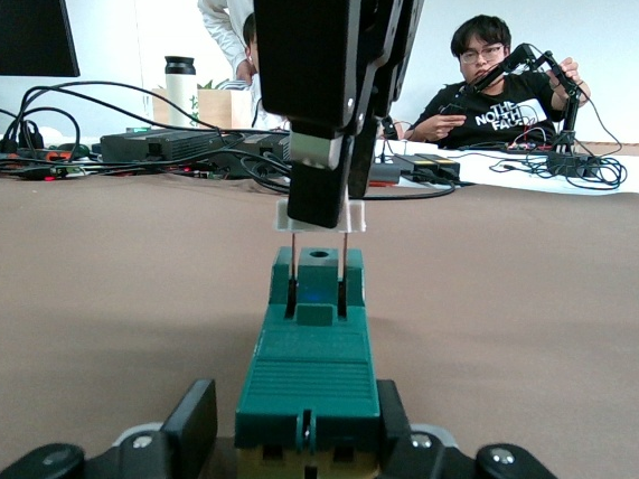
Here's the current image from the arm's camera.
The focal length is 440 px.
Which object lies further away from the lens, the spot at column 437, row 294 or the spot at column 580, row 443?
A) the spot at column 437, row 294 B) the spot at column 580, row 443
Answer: A) the spot at column 437, row 294
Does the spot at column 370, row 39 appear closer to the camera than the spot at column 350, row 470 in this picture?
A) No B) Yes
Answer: A) No
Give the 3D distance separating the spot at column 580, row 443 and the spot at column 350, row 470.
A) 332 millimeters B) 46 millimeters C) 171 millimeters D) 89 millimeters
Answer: D) 89 millimeters
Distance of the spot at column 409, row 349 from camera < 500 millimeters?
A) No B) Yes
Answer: B) Yes
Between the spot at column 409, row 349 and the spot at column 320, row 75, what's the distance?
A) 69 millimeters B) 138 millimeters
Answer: B) 138 millimeters
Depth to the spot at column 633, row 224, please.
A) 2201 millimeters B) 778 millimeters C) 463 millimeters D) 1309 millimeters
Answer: C) 463 millimeters
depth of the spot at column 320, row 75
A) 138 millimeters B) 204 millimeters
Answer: A) 138 millimeters
